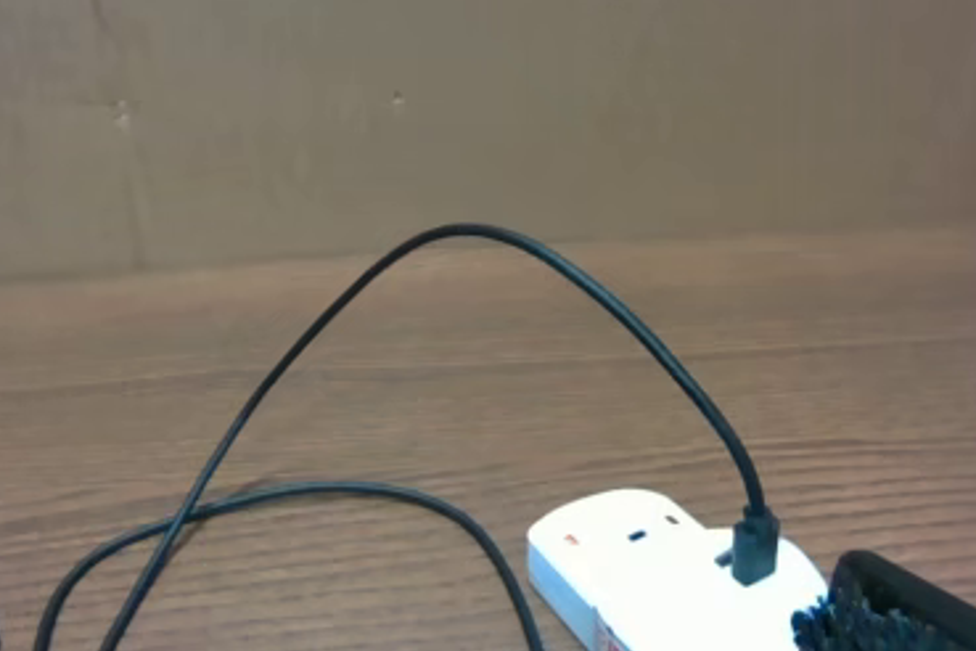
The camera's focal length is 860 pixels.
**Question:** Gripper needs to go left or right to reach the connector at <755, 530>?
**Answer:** The connector at <755, 530>? right.

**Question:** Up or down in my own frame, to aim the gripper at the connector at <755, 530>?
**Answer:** Shift down.

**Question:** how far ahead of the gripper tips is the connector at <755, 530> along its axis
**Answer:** That'd be 12.9 cm.

